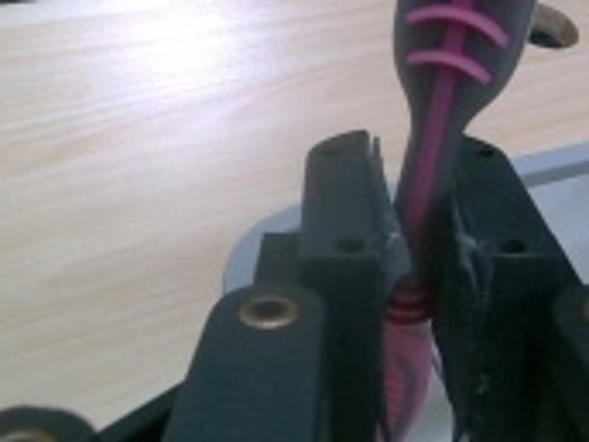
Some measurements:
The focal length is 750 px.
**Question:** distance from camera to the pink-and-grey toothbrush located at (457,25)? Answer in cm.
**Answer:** 8 cm

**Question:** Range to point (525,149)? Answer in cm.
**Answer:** 36 cm

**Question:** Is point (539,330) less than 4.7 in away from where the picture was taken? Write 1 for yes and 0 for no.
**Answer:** 1

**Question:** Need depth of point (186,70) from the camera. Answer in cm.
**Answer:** 36 cm

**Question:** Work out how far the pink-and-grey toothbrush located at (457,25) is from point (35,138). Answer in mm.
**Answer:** 269 mm

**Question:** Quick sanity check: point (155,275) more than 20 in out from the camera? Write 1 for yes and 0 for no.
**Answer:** 0

